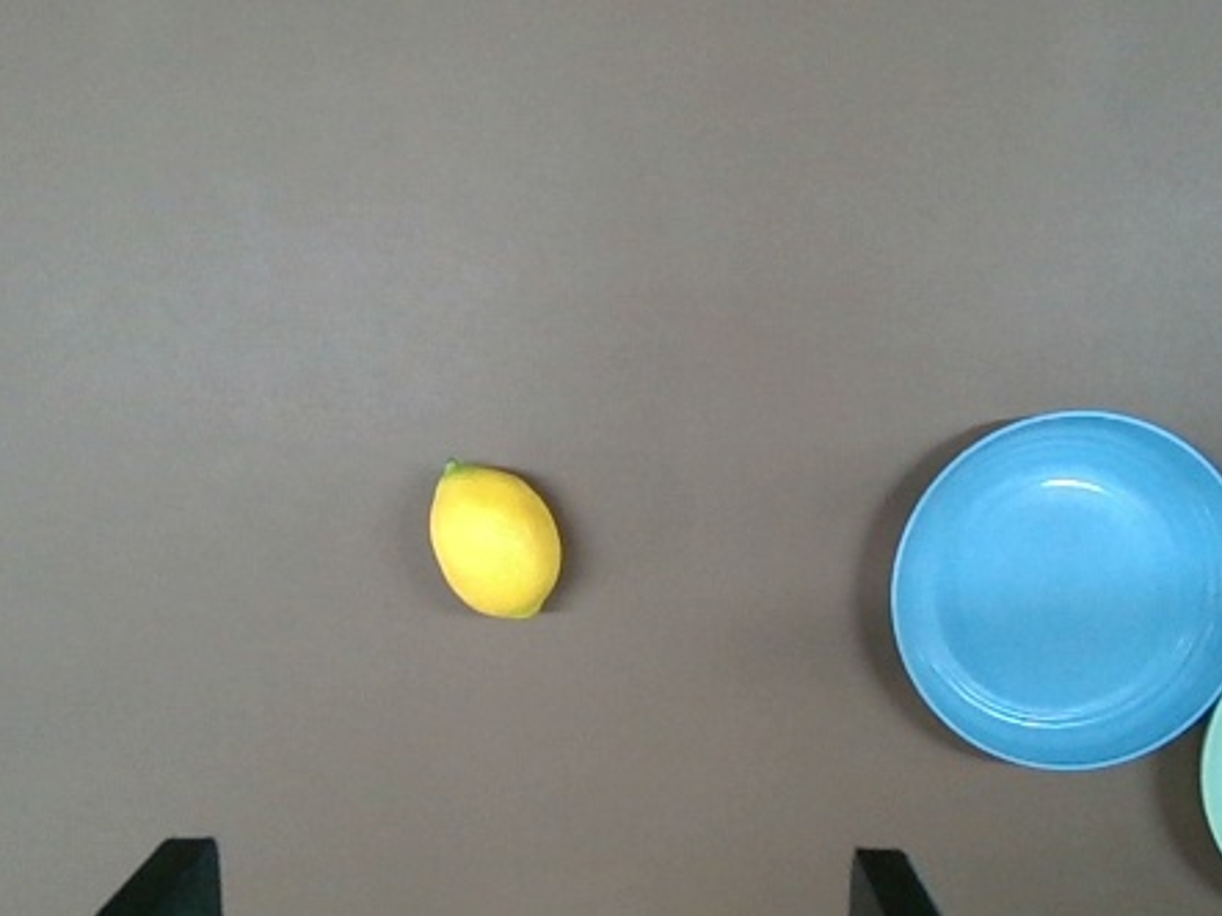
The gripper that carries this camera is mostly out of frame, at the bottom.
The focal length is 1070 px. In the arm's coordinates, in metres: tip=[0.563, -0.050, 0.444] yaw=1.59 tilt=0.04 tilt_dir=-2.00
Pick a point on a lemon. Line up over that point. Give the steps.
Lemon: pixel (495, 533)
Where the gripper would land: (619, 552)
Gap right in the picture ≈ -0.063 m
Gap up in the picture ≈ 0.017 m
Picture right, in the arm's axes = (cos(yaw), sin(yaw)) = (cos(1.59), sin(1.59)) = (-0.019, 1.000)
Picture up, in the arm's axes = (-sin(yaw), cos(yaw)) = (-1.000, -0.019)
Move = gap right * picture right + gap up * picture up = -0.063 * (-0.019, 1.000) + 0.017 * (-1.000, -0.019) = (-0.016, -0.063) m
New position = tip + move = (0.563, -0.050) + (-0.016, -0.063) = (0.547, -0.113) m
Distance to move = sqrt((-0.016)^2 + (-0.063)^2) = 0.065 m
Lined up before the move (within 0.02 m)? 0.065 >= 0.02, so no
